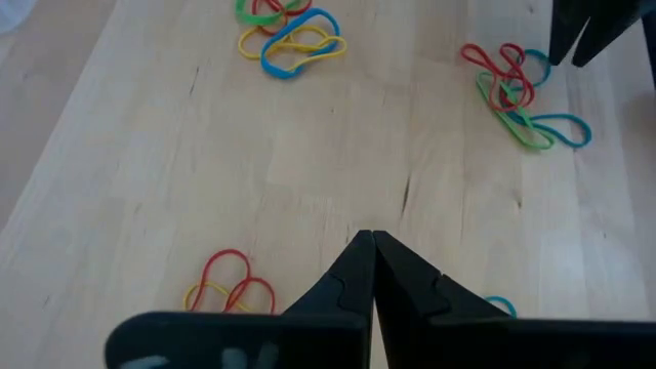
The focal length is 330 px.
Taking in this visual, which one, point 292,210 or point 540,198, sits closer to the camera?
point 292,210

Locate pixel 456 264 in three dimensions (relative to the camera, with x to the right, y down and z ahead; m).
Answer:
(0.084, 0.051, 0.222)

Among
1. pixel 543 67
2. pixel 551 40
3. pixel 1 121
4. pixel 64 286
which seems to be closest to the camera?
pixel 64 286

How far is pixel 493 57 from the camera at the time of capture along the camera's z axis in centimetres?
28.7

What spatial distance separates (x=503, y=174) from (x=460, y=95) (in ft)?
0.24

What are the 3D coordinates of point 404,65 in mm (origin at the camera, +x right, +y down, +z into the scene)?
(60, -100, 269)

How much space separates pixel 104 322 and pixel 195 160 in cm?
10.6

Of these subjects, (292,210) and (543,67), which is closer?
(292,210)

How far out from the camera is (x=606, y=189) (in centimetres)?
26.1

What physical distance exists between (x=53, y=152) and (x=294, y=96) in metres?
0.16

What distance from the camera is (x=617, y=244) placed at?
24.6 centimetres

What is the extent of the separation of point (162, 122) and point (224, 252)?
0.327 ft

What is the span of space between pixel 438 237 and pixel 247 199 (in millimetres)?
130

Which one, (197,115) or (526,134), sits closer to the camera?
(197,115)

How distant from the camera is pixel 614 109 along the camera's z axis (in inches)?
11.43

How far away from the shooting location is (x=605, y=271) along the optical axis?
0.24 m

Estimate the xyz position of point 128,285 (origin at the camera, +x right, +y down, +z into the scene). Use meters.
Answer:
(-0.116, 0.056, 0.189)

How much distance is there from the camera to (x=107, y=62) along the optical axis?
0.23m

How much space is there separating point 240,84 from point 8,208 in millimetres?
159

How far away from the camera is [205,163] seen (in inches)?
8.62

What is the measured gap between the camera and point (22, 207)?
194 mm

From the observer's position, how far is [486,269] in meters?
0.22

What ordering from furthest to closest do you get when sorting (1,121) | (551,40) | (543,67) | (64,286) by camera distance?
(543,67) > (551,40) > (1,121) > (64,286)
